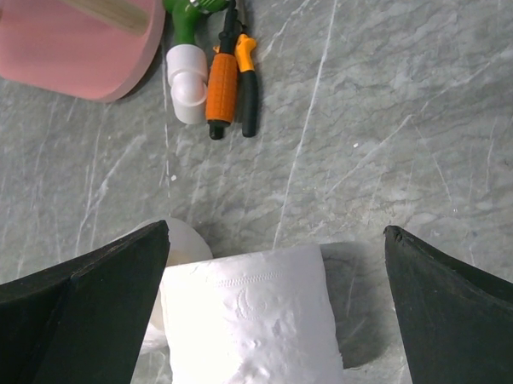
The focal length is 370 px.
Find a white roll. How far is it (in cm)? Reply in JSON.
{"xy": [247, 307], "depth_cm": 21.3}
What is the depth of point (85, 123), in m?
0.484
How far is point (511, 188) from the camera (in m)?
0.237
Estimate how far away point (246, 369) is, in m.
0.206
